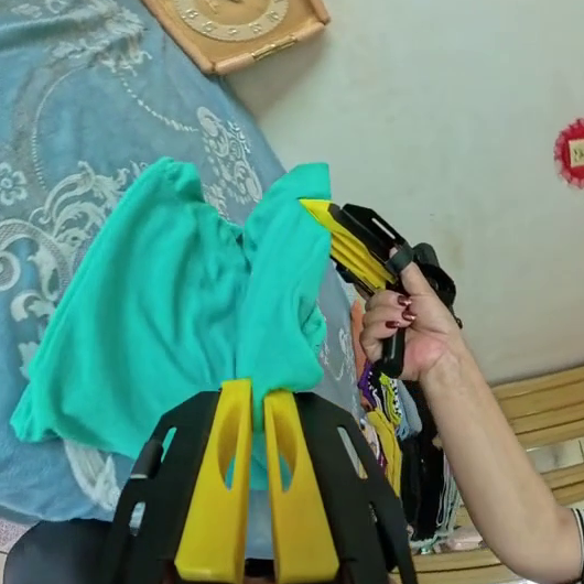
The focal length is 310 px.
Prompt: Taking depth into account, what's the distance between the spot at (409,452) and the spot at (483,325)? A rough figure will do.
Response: 1.3 m

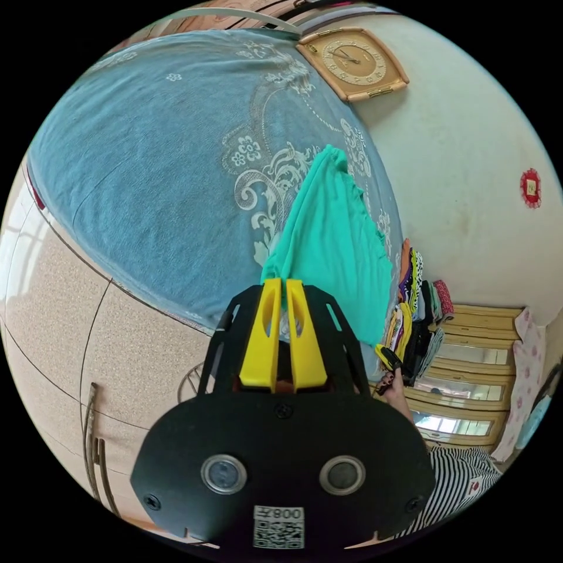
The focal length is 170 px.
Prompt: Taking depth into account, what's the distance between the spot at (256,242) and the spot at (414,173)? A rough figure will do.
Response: 1.8 m

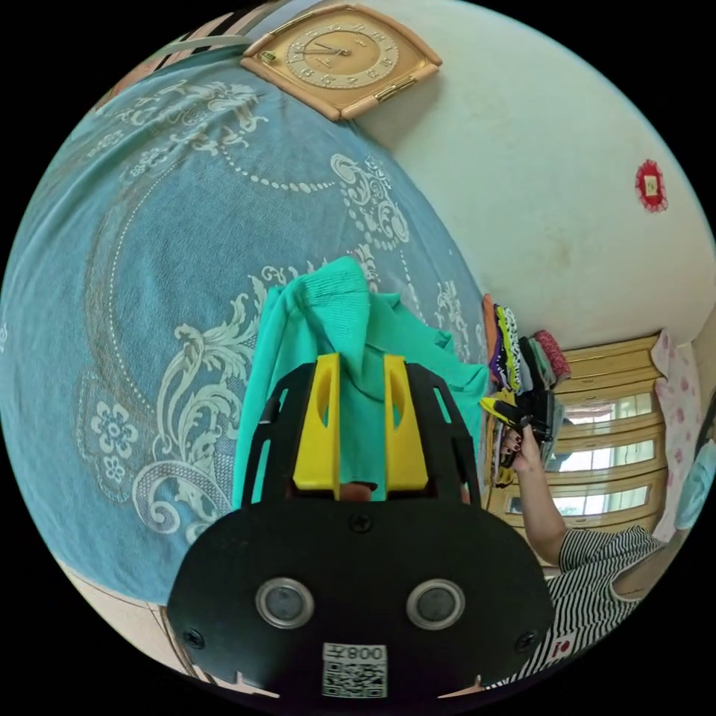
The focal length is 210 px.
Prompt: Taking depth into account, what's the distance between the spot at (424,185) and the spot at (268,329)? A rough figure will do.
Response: 1.3 m

